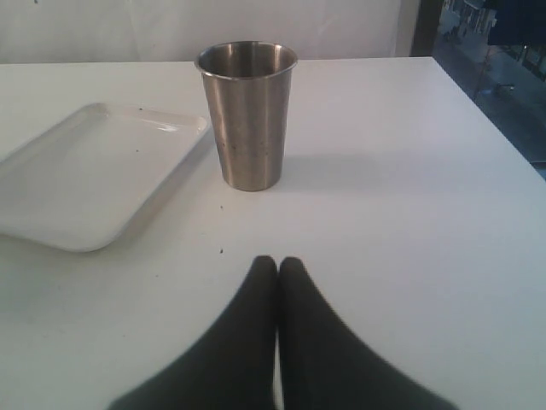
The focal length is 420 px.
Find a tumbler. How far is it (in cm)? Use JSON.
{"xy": [247, 116], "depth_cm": 35.1}
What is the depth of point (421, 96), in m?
0.597
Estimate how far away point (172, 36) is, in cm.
71.8
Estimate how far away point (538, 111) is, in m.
2.098
